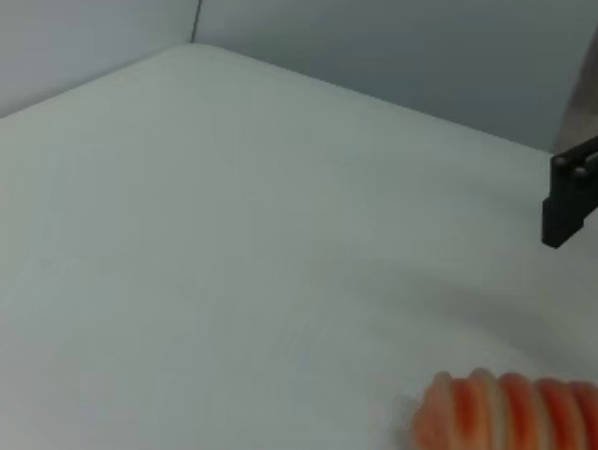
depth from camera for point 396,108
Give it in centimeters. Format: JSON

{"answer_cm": 82.7}

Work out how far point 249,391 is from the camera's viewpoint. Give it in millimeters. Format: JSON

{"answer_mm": 454}

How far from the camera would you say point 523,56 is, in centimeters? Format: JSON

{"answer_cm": 82.1}

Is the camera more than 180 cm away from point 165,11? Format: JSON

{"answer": false}

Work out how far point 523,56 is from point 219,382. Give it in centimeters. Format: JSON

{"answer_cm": 45.6}

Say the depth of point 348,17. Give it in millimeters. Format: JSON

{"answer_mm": 839}

